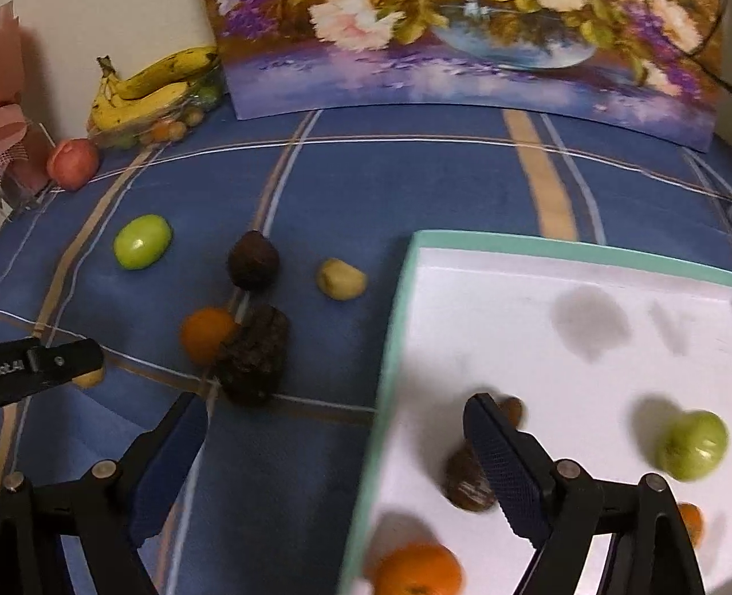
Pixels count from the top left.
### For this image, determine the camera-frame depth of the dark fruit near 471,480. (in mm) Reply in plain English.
About 121 millimeters.

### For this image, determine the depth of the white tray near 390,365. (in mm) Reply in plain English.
About 155 millimeters.

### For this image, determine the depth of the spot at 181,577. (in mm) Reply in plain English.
About 125 millimeters.

